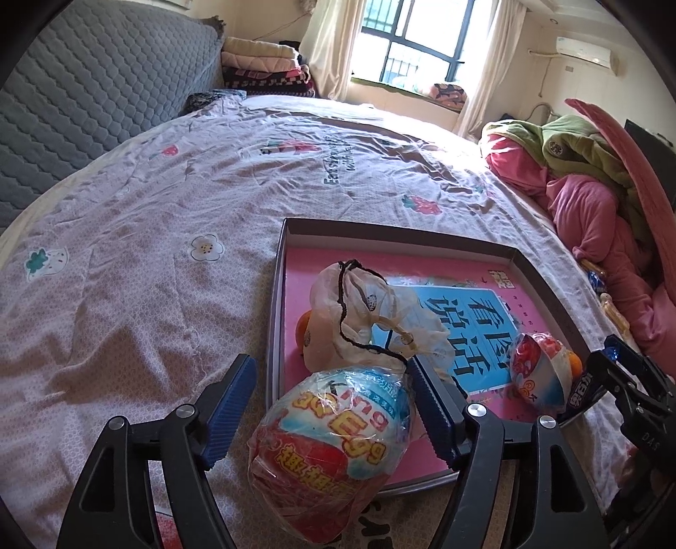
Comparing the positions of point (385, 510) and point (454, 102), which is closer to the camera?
point (385, 510)

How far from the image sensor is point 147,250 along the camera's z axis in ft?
0.646

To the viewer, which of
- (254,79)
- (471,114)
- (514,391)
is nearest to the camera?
(514,391)

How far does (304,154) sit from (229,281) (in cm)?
32.9

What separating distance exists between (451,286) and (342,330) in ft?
0.541

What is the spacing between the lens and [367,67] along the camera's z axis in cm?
228.1

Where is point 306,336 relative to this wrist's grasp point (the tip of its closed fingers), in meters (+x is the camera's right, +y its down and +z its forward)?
(-0.015, -0.008, 0.013)

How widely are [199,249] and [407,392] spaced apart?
0.203 m

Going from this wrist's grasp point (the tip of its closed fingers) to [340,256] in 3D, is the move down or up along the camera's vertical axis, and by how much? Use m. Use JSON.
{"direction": "up", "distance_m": 0.067}

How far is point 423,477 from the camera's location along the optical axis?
117 mm

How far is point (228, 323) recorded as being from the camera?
0.176m

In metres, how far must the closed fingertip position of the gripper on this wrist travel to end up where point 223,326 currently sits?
0.090

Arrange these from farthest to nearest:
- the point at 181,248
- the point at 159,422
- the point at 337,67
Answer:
the point at 337,67 > the point at 181,248 > the point at 159,422

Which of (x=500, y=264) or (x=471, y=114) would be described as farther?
(x=471, y=114)

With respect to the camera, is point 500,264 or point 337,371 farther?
point 500,264

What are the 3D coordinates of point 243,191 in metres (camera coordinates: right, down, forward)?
(-0.115, -0.124, 0.299)

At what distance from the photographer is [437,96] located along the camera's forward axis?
205.4cm

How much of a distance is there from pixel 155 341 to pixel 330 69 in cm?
256.2

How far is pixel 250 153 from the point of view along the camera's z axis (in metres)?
0.386

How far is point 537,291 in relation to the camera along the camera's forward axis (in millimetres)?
251

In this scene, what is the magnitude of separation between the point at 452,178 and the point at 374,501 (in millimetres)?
603

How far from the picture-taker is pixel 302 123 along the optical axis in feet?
1.961

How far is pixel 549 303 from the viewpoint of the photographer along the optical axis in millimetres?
232

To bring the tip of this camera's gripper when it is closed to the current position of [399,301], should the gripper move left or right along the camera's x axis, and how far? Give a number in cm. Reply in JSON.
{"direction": "right", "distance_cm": 3.9}

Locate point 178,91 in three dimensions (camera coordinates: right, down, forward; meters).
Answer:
(-0.634, -0.808, 0.685)

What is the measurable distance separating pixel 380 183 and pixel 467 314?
27.2cm

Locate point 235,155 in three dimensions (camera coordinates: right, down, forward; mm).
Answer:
(-166, -226, 374)
